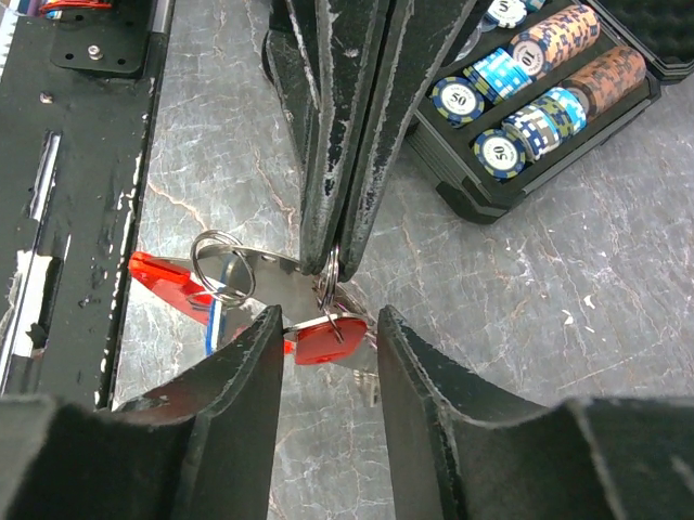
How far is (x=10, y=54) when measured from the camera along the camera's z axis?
0.364 metres

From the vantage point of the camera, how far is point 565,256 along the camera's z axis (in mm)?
386

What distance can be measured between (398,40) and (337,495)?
286 mm

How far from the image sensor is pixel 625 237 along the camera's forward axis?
40.1 cm

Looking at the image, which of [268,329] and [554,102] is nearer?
[268,329]

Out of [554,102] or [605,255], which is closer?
[554,102]

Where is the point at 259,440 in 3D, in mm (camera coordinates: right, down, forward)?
(-18, 37, 96)

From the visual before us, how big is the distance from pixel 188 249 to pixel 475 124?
23.0 cm

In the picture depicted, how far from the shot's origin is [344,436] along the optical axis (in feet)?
1.031

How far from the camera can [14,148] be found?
33.9 centimetres

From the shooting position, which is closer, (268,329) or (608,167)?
(268,329)

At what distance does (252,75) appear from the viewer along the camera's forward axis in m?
0.397

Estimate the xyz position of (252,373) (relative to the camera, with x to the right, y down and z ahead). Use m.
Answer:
(-0.019, 0.022, 0.091)

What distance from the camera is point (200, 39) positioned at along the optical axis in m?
0.401

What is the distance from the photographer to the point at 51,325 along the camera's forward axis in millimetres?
307

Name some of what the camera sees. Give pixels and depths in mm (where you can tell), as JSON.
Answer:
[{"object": "keyring", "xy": [225, 265]}, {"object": "red-headed key", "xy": [317, 340], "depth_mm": 152}, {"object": "bench", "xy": [528, 293], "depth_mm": 370}]

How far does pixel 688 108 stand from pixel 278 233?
418 mm

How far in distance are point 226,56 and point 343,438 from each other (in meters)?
0.323
